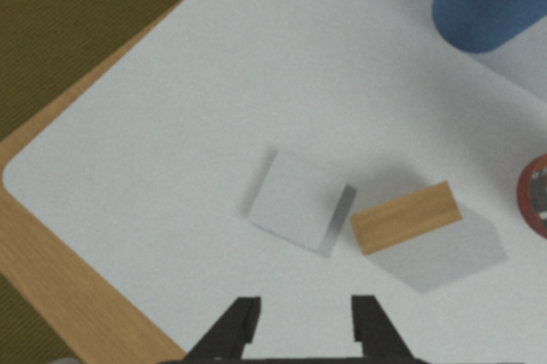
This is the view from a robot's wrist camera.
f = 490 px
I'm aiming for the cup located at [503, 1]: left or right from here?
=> right
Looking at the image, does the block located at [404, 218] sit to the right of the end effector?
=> yep
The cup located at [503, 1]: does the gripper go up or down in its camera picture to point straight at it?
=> up
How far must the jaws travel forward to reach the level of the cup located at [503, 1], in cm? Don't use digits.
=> ten centimetres
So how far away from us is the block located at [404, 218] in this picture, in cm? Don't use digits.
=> twenty-seven centimetres
